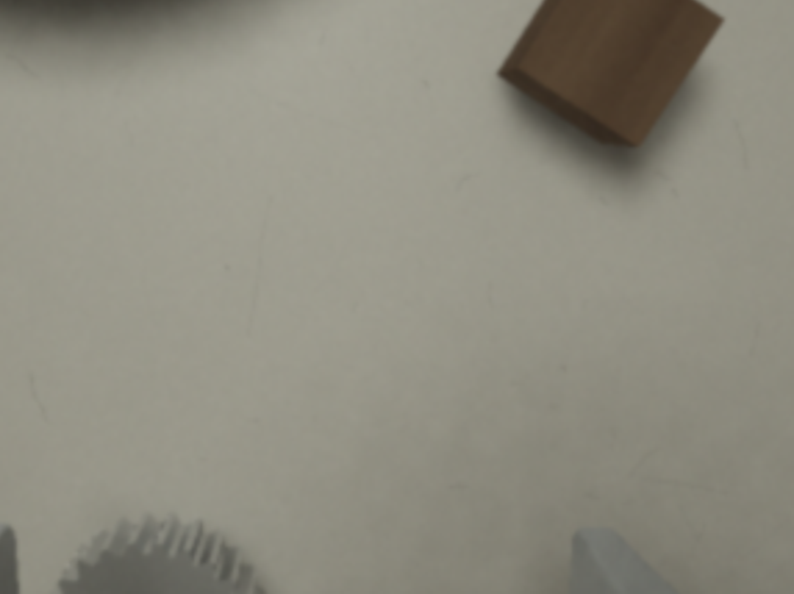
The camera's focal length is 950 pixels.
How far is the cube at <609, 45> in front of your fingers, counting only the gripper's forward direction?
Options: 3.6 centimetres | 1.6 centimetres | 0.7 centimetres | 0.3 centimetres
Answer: 3.6 centimetres
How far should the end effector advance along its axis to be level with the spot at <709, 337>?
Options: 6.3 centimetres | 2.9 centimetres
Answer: 6.3 centimetres
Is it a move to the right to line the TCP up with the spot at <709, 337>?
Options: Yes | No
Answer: Yes
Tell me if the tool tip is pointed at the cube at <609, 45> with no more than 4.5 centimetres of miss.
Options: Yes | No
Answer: No
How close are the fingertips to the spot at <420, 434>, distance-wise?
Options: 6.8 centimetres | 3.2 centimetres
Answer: 6.8 centimetres
